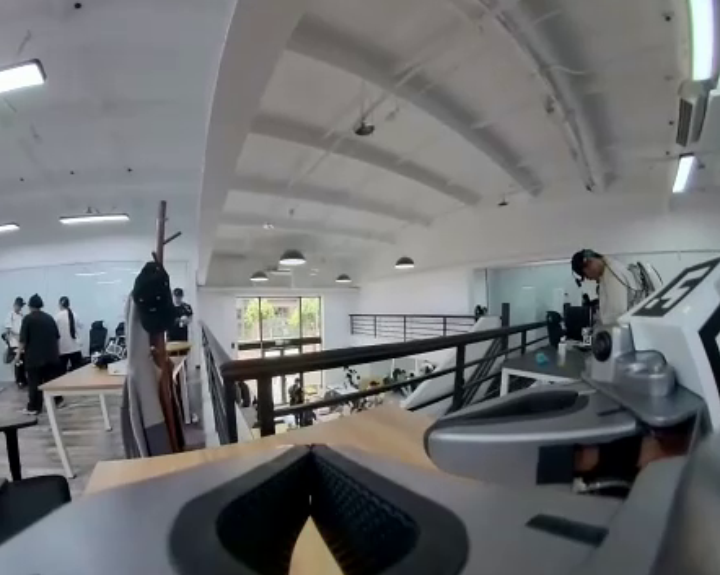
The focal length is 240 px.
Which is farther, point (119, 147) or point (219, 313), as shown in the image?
point (219, 313)

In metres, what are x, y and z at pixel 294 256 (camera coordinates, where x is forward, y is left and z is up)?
(4.324, 1.168, 0.579)

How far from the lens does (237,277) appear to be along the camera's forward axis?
584.5 cm

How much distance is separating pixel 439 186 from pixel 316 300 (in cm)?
382.1

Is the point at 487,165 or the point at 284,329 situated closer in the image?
the point at 487,165

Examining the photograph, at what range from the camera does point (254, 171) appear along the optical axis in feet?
12.60

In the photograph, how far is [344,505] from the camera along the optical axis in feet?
0.21

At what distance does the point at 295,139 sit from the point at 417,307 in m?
4.71

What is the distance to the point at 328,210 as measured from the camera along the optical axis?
5.34 m

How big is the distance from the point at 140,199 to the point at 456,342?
5.34 m

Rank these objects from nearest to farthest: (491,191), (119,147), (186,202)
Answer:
(119,147) → (186,202) → (491,191)

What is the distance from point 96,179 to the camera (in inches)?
96.73

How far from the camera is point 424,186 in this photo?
4.83 m

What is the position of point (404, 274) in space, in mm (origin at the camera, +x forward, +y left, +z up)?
(6556, -1172, 349)

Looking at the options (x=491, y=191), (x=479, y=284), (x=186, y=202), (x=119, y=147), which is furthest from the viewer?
(x=479, y=284)

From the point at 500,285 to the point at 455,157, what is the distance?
3382 mm

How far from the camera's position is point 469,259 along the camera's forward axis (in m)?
5.80

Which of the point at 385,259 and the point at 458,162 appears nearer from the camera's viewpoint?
the point at 458,162

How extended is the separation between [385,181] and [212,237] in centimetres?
338.7

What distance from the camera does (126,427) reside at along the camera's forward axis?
0.60 meters

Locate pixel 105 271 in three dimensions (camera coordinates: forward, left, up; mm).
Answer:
(3044, 4564, 510)

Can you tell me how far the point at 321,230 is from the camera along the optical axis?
5.73 m

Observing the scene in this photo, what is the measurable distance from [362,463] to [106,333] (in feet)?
17.24
